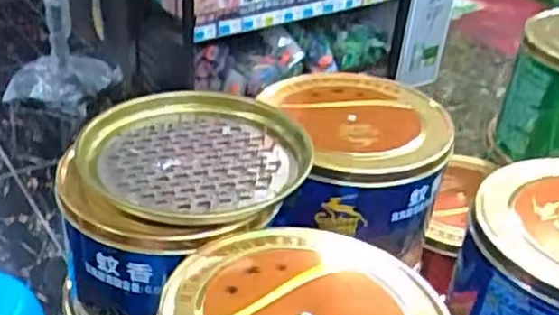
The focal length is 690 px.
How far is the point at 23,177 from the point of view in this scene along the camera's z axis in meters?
2.15

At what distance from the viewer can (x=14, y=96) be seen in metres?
2.66

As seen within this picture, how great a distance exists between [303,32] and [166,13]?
484mm

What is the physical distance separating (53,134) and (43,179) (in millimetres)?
537

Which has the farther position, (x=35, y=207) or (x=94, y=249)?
(x=35, y=207)

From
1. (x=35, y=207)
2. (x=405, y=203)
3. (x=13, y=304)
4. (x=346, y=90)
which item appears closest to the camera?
(x=405, y=203)

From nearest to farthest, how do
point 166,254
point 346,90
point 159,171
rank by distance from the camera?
point 166,254
point 159,171
point 346,90

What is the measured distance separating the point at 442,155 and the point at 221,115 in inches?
5.72

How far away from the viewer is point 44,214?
6.742ft

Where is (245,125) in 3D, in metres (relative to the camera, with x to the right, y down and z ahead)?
(-0.024, -0.021, 0.468)

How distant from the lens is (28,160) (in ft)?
7.23

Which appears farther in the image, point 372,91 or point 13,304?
point 13,304

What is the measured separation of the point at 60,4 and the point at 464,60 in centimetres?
150.5

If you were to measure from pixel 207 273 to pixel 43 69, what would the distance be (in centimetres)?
253.6

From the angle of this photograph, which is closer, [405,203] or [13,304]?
[405,203]

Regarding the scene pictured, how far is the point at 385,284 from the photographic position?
352mm

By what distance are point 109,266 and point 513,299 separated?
22.1cm

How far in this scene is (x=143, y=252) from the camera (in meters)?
0.38

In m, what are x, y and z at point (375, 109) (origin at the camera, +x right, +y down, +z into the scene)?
(0.065, -0.033, 0.518)

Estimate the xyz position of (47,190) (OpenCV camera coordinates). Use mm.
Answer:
(-738, 104, 2128)

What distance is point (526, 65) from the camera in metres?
0.62

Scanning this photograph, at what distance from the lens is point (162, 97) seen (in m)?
0.47

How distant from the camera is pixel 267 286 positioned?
0.35 meters
